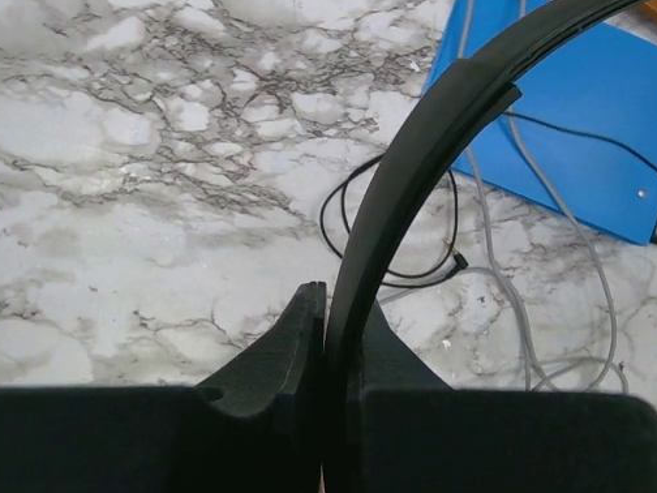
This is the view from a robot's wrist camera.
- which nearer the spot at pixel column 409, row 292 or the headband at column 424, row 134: headband at column 424, row 134
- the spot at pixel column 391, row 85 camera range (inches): 15.4
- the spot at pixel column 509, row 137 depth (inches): 15.6
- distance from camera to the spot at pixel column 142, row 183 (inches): 14.5
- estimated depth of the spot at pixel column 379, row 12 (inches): 15.2
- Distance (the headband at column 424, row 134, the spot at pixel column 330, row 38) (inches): 13.0
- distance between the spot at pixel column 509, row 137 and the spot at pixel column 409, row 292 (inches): 5.8
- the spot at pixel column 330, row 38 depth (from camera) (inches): 15.0
